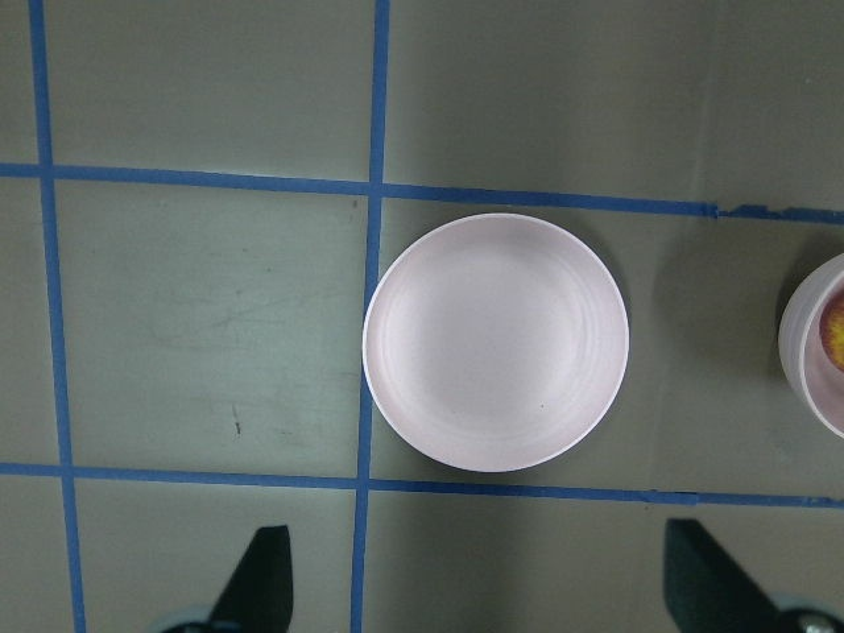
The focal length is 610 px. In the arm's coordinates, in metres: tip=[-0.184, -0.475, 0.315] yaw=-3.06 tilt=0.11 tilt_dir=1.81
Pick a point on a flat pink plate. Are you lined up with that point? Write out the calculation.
Flat pink plate: at (495, 339)
Spot straight below the gripper: (434, 306)
Offset right in the picture ~ 0.047 m
Offset up in the picture ~ -0.027 m
Picture right, in the arm's axes = (cos(yaw), sin(yaw)) = (cos(-3.06), sin(-3.06)) = (-0.997, -0.082)
Picture up, in the arm's axes = (-sin(yaw), cos(yaw)) = (0.082, -0.997)
Move = offset right * picture right + offset up * picture up = 0.047 * (-0.997, -0.082) + (-0.027) * (0.082, -0.997) = (-0.049, 0.023) m
Goal = tip + move = (-0.184, -0.475) + (-0.049, 0.023) = (-0.233, -0.452) m
Distance to move = sqrt((-0.049)**2 + 0.023**2) = 0.054 m
Lined up (within 0.02 m)? 0.054 >= 0.02, so no
